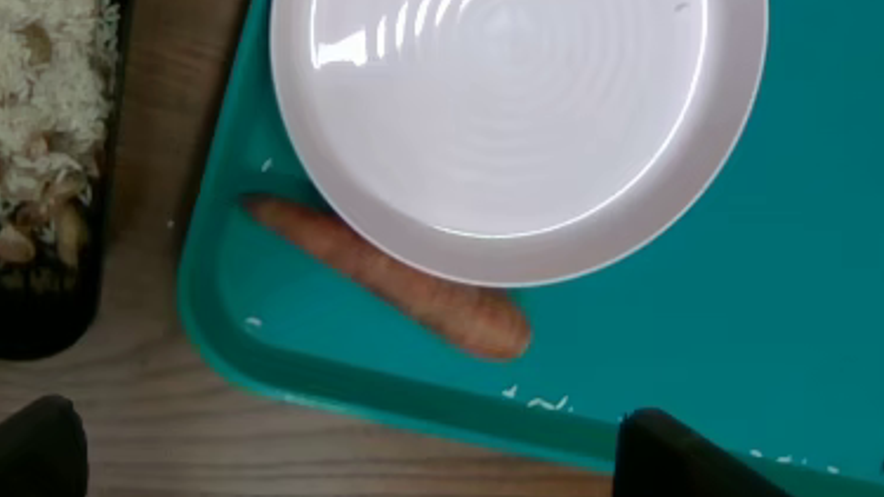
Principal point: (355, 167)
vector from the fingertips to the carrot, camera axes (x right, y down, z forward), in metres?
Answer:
(0.045, 0.022, 0.195)
